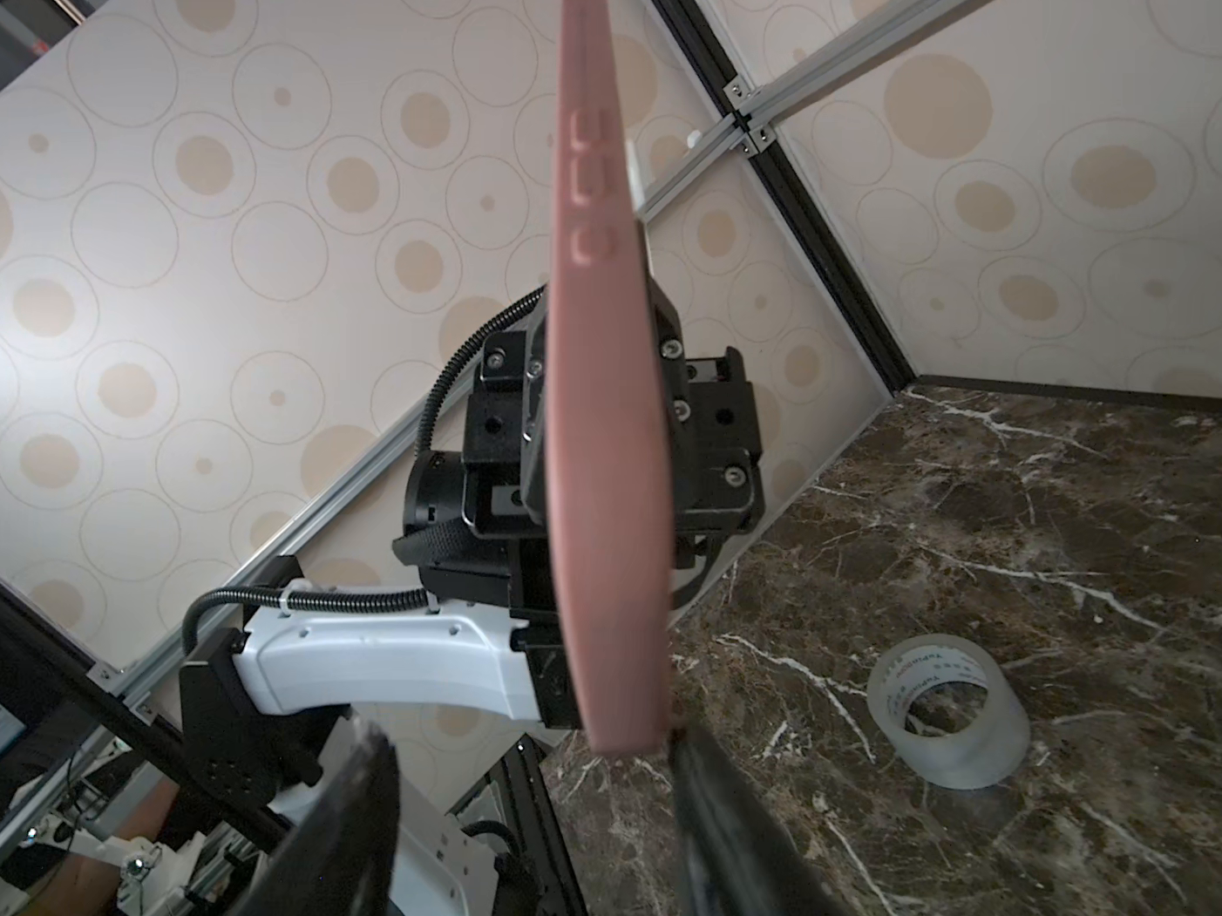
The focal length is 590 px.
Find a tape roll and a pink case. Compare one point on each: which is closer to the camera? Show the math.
Tape roll: at (967, 757), depth ~ 42.4 cm
Pink case: at (607, 423), depth ~ 5.5 cm
Compare the depths: 5.5 < 42.4
Closer to the camera: pink case
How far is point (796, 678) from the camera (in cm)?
60.2
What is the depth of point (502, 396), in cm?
21.5
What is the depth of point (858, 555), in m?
0.662
